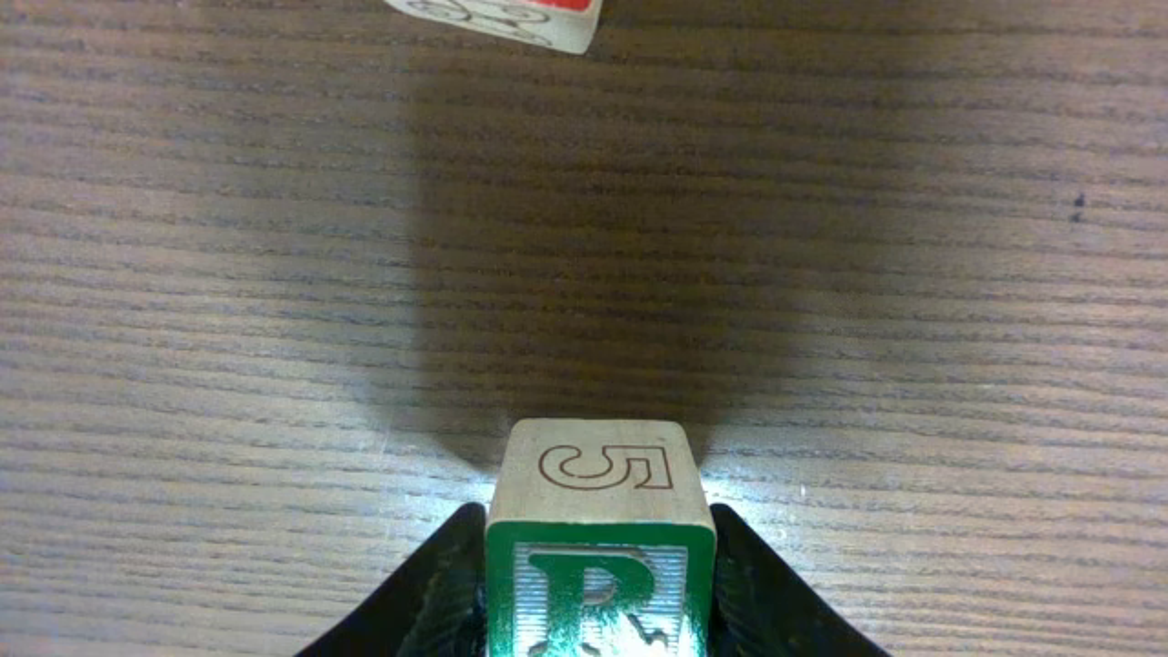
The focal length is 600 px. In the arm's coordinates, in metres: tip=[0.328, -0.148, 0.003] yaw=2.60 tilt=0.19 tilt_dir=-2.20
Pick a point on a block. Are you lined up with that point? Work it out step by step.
Block: at (603, 535)
Spot straight below the gripper: (582, 539)
Offset right in the picture ≈ 0.003 m
Offset up in the picture ≈ 0.013 m
Picture right, in the arm's axes = (cos(yaw), sin(yaw)) = (cos(2.60), sin(2.60)) = (-0.857, 0.516)
Picture up, in the arm's axes = (-sin(yaw), cos(yaw)) = (-0.516, -0.857)
Move = offset right × picture right + offset up × picture up = 0.003 × (-0.857, 0.516) + 0.013 × (-0.516, -0.857) = (-0.009, -0.010) m
Target = tip + move = (0.328, -0.148) + (-0.009, -0.010) = (0.319, -0.158) m
Length of the move = √((-0.009)² + (-0.010)²) = 0.013 m
Lined up (within 0.02 m)? 0.013 < 0.02, so yes
